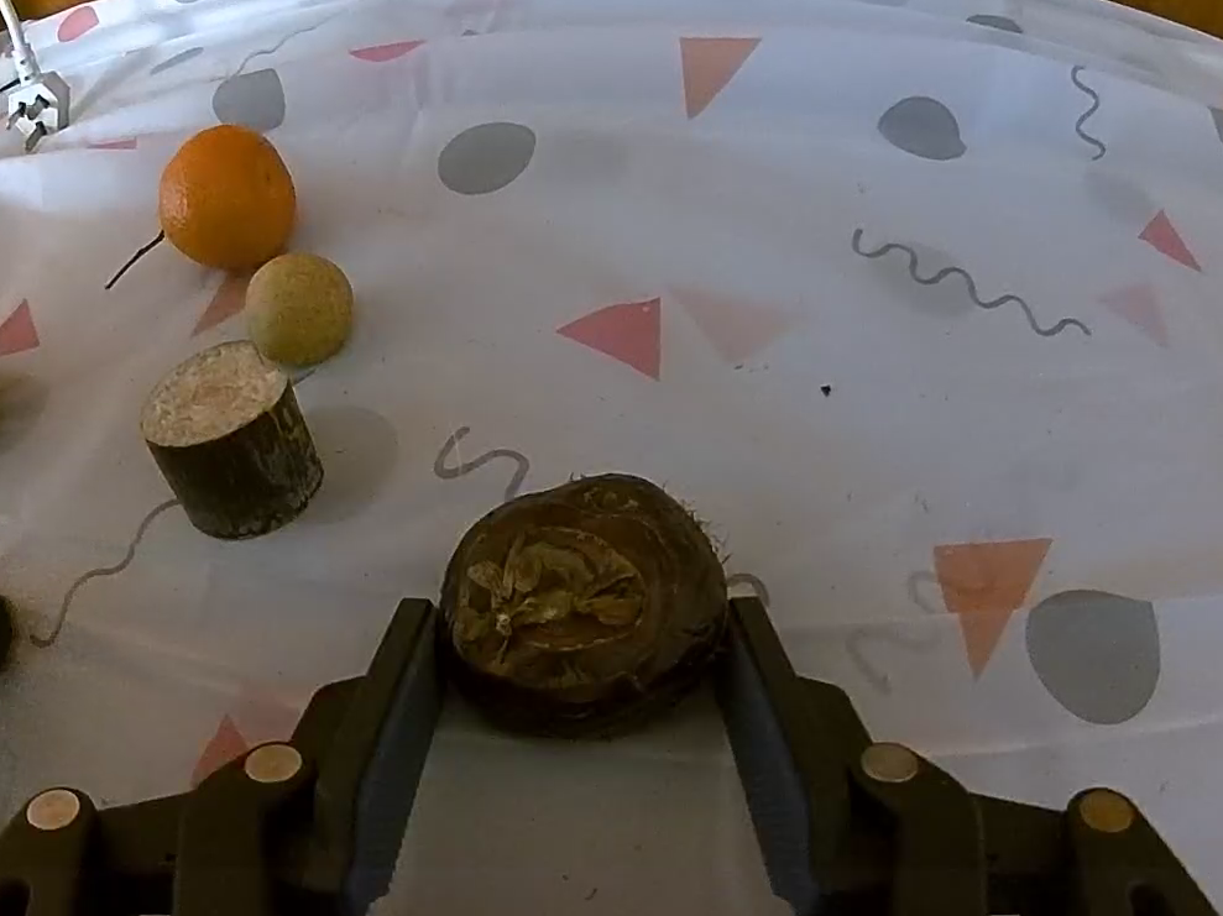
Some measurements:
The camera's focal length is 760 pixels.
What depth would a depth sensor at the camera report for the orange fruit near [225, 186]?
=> 18 centimetres
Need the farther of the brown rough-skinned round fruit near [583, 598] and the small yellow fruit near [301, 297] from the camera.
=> the small yellow fruit
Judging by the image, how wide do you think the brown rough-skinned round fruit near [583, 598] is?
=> 4 centimetres
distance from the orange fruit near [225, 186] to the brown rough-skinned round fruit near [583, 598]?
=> 14 centimetres
